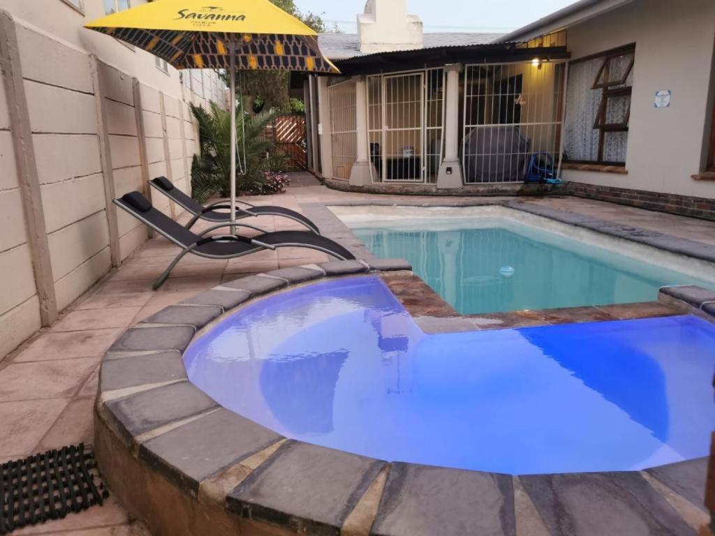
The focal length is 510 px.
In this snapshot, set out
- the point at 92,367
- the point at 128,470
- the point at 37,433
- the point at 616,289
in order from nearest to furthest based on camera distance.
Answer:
the point at 128,470, the point at 37,433, the point at 92,367, the point at 616,289

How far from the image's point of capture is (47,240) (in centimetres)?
336

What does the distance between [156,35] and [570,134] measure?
886cm

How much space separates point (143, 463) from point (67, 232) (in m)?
2.82

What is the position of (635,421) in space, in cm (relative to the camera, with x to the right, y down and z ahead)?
(140, 77, 255)

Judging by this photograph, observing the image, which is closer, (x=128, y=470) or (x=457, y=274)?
(x=128, y=470)

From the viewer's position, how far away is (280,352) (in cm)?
317

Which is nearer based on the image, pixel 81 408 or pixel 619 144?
pixel 81 408

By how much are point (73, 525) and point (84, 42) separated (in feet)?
14.5

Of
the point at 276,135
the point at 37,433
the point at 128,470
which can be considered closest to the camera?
the point at 128,470

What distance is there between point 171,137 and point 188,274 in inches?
169

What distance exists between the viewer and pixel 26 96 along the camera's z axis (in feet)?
10.5

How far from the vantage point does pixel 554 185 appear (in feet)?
35.6

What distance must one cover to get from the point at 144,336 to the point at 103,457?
0.83 m

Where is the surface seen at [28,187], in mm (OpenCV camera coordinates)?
(-2053, -503, 3150)

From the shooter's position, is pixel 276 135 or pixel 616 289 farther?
pixel 276 135

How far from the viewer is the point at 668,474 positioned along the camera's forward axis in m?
1.44

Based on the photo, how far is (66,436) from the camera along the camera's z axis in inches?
81.2

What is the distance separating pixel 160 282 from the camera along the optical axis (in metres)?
4.17

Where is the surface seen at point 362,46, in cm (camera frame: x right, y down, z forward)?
(16, -661, 1507)

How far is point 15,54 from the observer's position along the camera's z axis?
3.04 m

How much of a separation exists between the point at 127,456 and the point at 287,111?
81.6 feet

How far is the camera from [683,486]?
138 centimetres
